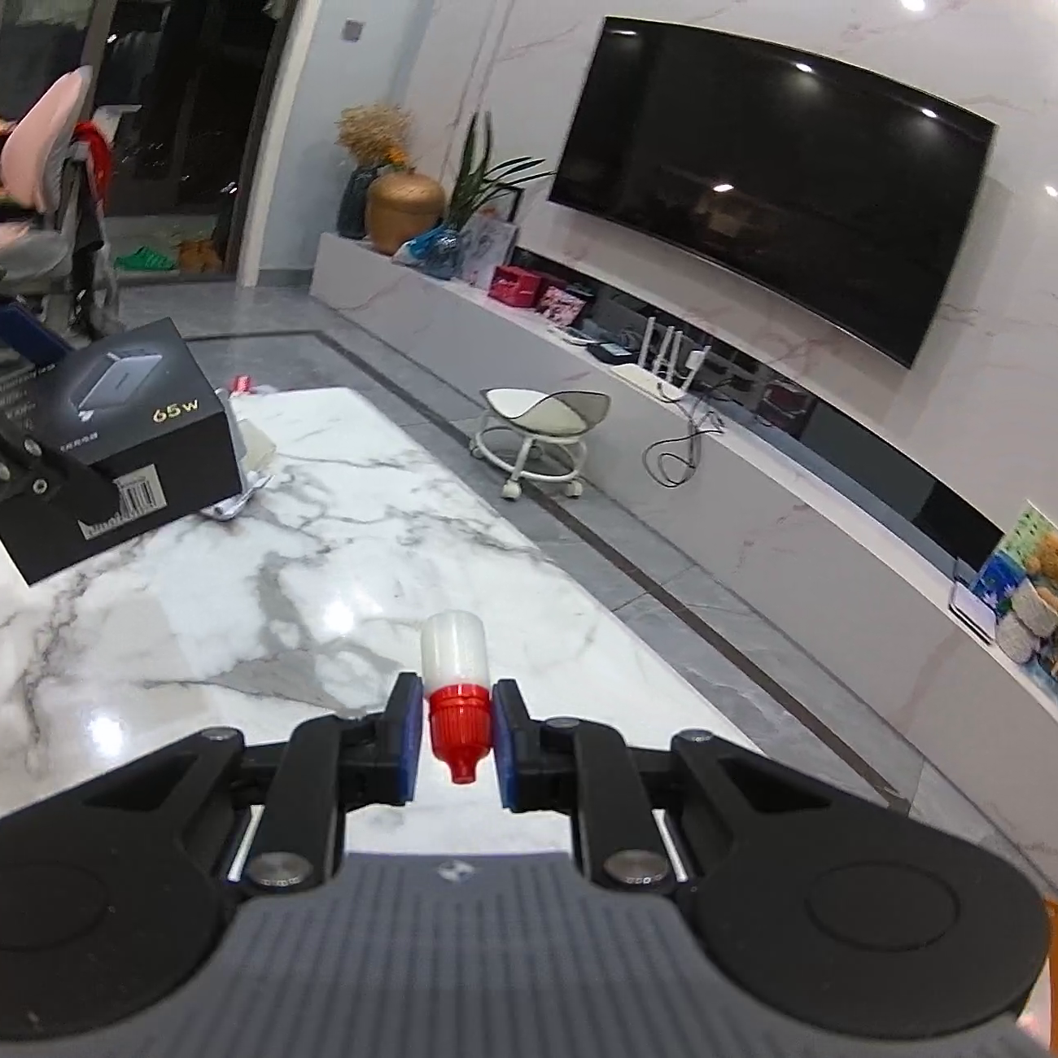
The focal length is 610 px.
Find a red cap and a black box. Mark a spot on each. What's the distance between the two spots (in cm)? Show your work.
Red cap: pixel (459, 706), depth ~ 13.2 cm
Black box: pixel (128, 402), depth ~ 21.1 cm
Offset in the image plane ~ 16.0 cm
Depth offset = 21.1 - 13.2 = 7.9 cm
Distance = sqrt(offset in the image plane**2 + depth offset**2) = sqrt(16.0**2 + 7.9**2) = 17.8 cm
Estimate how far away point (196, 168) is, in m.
2.399
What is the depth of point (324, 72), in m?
2.034
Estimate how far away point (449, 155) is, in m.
2.103
